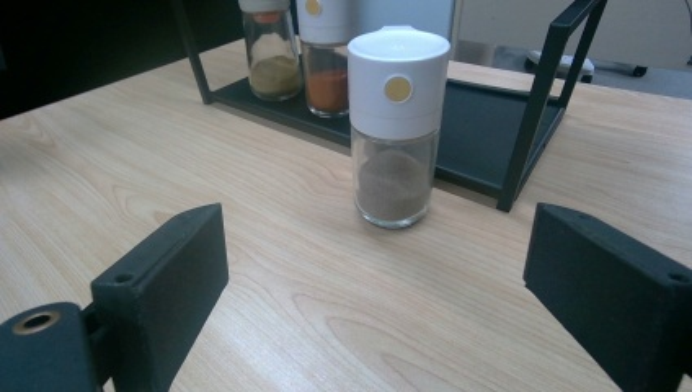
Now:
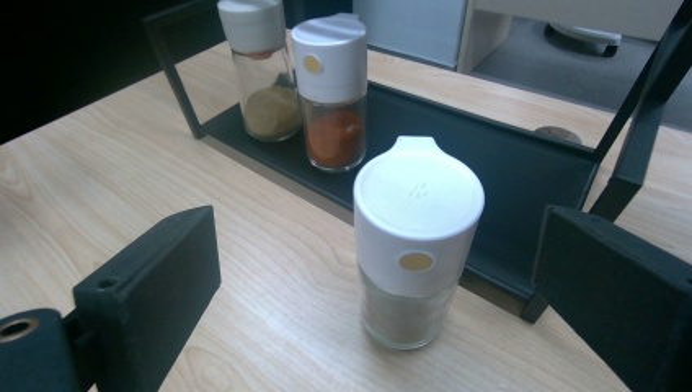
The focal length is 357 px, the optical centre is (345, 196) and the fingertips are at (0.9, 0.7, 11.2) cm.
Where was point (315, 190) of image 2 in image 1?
[314, 131]
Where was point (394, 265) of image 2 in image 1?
[380, 97]
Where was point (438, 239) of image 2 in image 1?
[414, 61]
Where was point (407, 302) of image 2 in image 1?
[393, 156]
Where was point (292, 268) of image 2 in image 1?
[293, 183]
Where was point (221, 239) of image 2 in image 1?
[228, 167]
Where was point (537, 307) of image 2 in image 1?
[509, 198]
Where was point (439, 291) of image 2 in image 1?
[422, 137]
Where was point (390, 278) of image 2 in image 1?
[378, 119]
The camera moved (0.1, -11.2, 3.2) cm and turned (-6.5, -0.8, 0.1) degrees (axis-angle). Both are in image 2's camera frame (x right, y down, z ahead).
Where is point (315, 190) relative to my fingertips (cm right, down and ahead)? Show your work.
In image 1: (314, 131)
Lens distortion: small
Without the rotation = (314, 131) rotated by (6.5, 0.8, -0.1) degrees = (318, 88)
Shift in y = 88 - 190 = -102 px
Pixels from centre = 88 - 196 = -108 px
Depth = (focal length × move down - pixels from centre × move ahead) / shift = (357 × (-11.2) - (-108) × 3.2) / (-102) = (-3998.4 - (-345.6)) / (-102) = -3652.8 / (-102) = 35.8 cm
Right of the camera = (x - centre x) × depth / focal length = (315 - 345) × 35.8 / 357 = -3.0 cm
Down from the camera = (y - centre y) × depth / focal length = (190 - 196) × 35.8 / 357 = -0.6 cm
Offset = (right, down, depth) - fingertips = (-3.0, -0.6, 35.8) - (0.9, 0.7, 11.2) = (-3.9, -1.3, 24.6) cm
Would closing now pinch that exact spot? no
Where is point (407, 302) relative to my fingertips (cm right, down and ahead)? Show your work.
In image 1: (393, 156)
Lens distortion: small
Without the rotation = (393, 156) rotated by (6.5, 0.8, -0.1) degrees = (399, 114)
Shift in y = 114 - 302 = -188 px
Pixels from centre = 114 - 196 = -82 px
Depth = (focal length × move down - pixels from centre × move ahead) / shift = (357 × (-11.2) - (-82) × 3.2) / (-188) = (-3998.4 - (-262.4)) / (-188) = -3736 / (-188) = 19.9 cm
Right of the camera = (x - centre x) × depth / focal length = (407 - 345) × 19.9 / 357 = 3.5 cm
Down from the camera = (y - centre y) × depth / focal length = (302 - 196) × 19.9 / 357 = 5.9 cm
Offset = (right, down, depth) - fingertips = (3.5, 5.9, 19.9) - (0.9, 0.7, 11.2) = (2.6, 5.2, 8.7) cm
Would closing now pinch that exact spot? no
